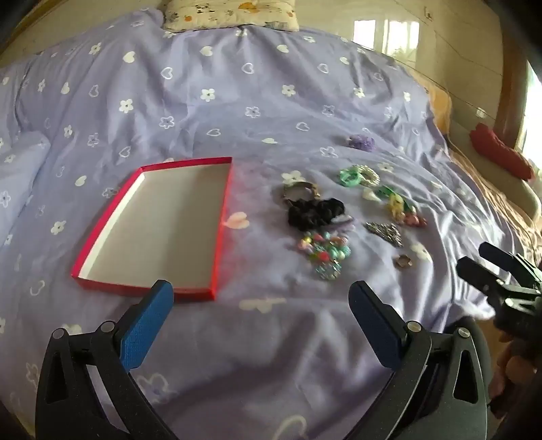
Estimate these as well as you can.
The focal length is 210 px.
Work out how long the black scrunchie @ (305,214) is. Answer in cm.
=> 7.8 cm
From where this photo was taken, how far away is the black scrunchie @ (305,214)? Answer in cm.
=> 27.7 cm
